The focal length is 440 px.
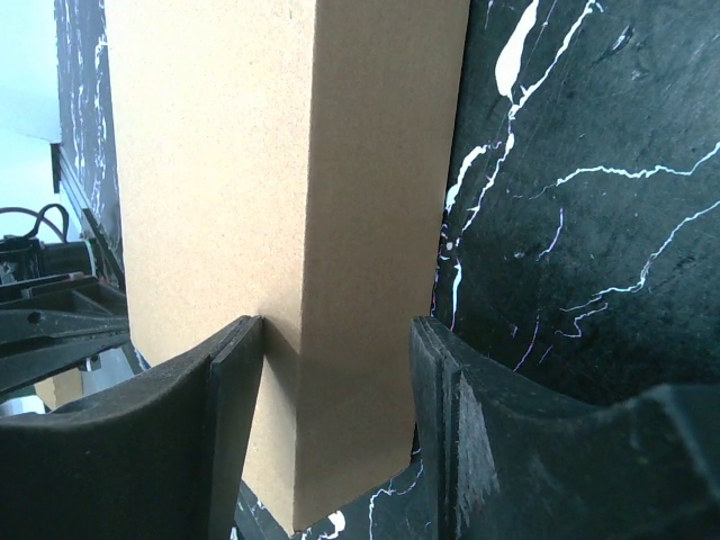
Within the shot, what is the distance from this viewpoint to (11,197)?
2.532 ft

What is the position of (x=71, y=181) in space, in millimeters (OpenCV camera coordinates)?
(-470, -150, 711)

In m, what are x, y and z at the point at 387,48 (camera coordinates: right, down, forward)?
(0.007, -0.062, 0.122)

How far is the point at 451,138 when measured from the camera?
149 mm

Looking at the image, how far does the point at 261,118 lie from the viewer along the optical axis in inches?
5.18

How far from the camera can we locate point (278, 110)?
12.4cm

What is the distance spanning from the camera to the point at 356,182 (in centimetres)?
12.7

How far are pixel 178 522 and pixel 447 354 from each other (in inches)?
2.51

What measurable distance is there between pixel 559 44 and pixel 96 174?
605mm

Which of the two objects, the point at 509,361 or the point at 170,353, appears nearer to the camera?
the point at 509,361

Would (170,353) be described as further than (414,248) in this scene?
Yes

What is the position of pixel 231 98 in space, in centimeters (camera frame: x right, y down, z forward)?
(-4.2, -5.7, 14.4)

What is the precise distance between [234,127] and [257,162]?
18mm

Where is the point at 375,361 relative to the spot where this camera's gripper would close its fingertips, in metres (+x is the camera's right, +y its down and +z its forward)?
(0.013, 0.014, 0.005)

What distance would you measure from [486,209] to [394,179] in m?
0.034

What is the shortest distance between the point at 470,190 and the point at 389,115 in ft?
0.135

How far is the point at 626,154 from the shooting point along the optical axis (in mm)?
114

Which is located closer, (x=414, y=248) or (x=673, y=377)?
(x=673, y=377)

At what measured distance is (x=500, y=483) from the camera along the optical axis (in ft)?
0.216

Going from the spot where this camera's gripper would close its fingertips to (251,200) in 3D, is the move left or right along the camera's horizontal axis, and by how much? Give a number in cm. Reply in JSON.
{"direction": "left", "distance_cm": 2.7}

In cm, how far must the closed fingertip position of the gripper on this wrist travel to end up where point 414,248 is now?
3.7

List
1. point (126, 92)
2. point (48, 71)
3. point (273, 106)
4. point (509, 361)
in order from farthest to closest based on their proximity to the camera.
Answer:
point (48, 71) → point (126, 92) → point (509, 361) → point (273, 106)

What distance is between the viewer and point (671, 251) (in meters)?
0.110

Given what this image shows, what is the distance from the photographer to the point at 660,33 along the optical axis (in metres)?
0.105

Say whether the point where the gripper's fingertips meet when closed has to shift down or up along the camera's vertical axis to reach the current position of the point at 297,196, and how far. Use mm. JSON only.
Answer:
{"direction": "up", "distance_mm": 38}

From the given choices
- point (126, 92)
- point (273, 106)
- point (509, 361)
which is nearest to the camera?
point (273, 106)

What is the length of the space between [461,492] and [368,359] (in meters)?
0.068
